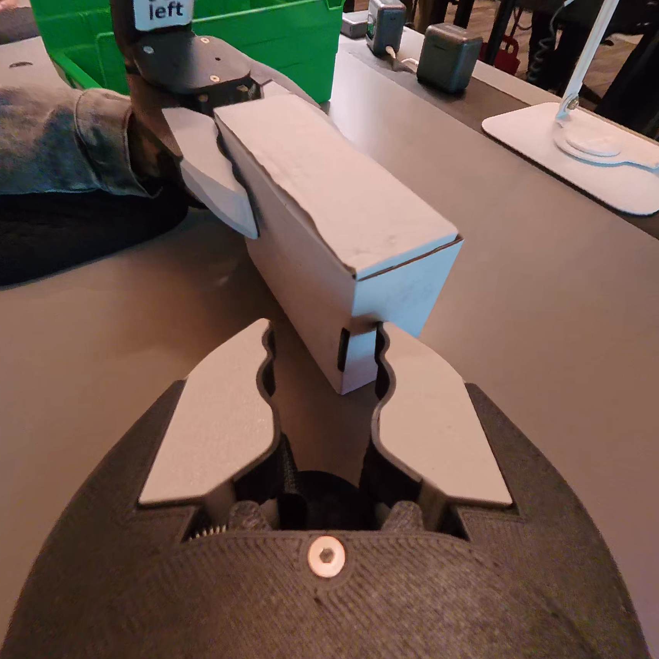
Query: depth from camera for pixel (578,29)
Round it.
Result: about 143 cm
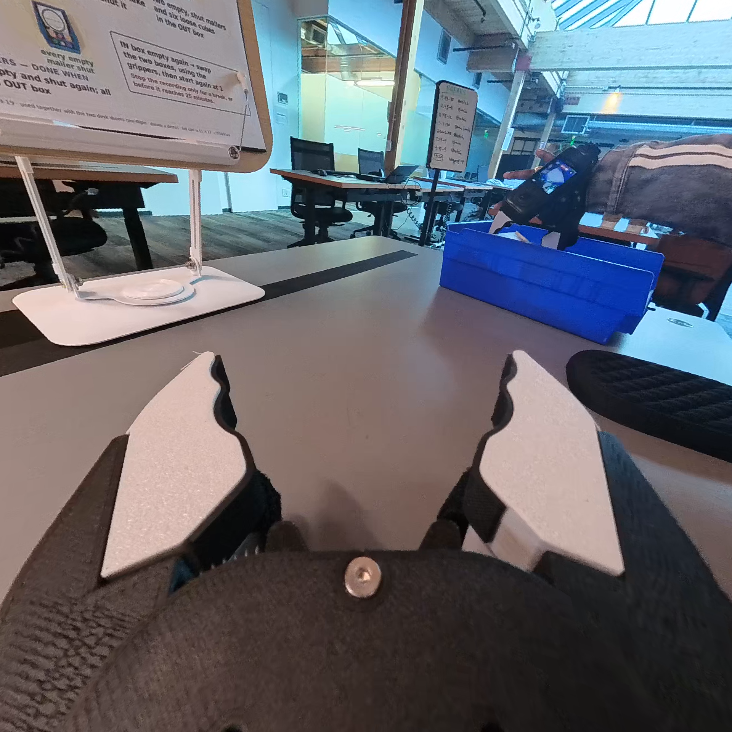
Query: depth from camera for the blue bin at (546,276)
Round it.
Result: about 42 cm
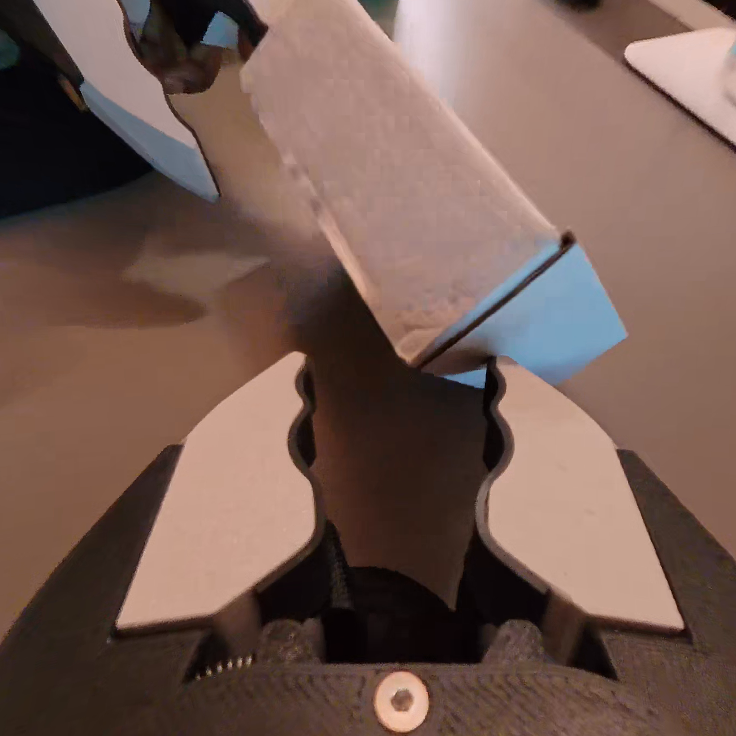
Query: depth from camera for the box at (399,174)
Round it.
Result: about 14 cm
